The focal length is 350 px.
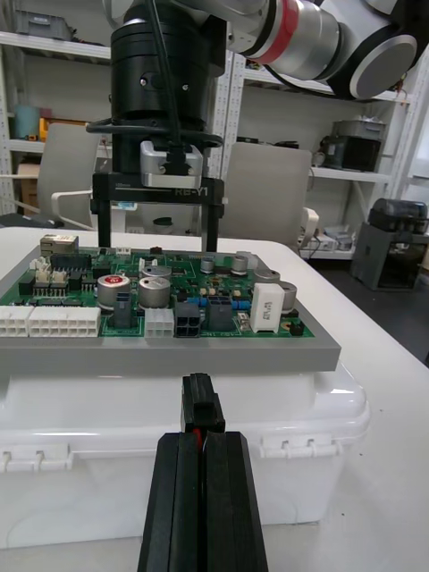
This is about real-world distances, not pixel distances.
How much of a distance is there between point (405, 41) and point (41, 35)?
2333 mm

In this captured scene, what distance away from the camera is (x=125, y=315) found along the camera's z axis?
0.579 ft

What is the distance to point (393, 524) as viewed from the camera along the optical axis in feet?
0.80

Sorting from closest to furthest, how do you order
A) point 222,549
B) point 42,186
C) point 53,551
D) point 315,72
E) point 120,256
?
point 222,549 < point 53,551 < point 120,256 < point 315,72 < point 42,186

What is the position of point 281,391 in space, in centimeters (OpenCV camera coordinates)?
(3.8, 5.8, 18.8)

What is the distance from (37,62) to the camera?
7.418ft

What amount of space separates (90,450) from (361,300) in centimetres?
258.9

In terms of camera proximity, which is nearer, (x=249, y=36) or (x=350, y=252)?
(x=249, y=36)

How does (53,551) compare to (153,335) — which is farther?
(53,551)

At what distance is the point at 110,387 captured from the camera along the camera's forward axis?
0.568 ft

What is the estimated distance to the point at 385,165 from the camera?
9.110ft

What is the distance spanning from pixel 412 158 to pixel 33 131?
9.094 feet

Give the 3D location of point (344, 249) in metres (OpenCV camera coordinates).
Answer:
(1.123, -0.295, 2.956)

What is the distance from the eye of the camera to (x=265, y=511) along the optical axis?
22.8 cm

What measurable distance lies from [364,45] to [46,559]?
1.567ft

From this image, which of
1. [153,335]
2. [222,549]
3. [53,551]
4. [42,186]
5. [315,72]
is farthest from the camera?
[42,186]

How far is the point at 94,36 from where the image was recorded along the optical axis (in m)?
2.18

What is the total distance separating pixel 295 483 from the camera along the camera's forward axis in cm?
21.5

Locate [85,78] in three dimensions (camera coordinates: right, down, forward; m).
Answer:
(-0.851, -1.397, 2.344)

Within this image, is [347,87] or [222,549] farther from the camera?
[347,87]

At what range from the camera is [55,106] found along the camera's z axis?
2.38 m

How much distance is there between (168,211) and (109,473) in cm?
249.8

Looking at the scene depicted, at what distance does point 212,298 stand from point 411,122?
309.0 cm
